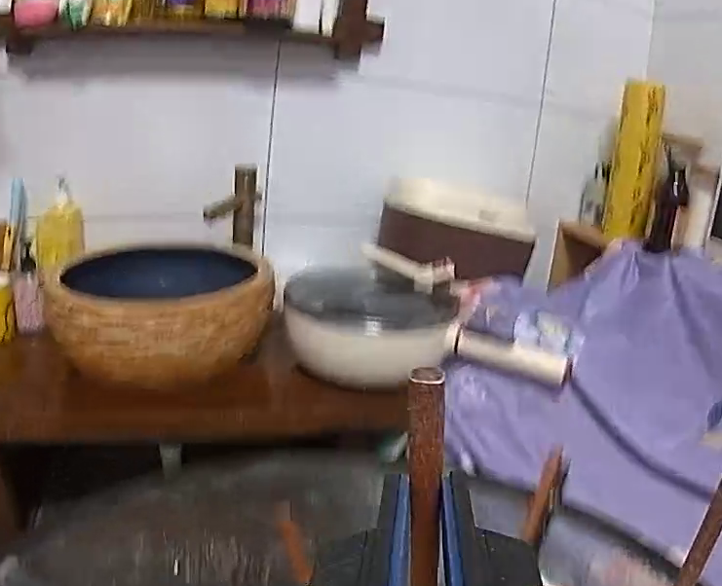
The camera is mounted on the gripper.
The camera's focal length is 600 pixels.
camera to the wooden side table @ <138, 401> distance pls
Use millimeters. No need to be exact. 823
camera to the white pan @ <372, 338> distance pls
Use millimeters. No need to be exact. 855
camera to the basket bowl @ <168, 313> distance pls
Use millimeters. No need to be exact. 787
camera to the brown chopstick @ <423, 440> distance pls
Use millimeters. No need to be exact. 114
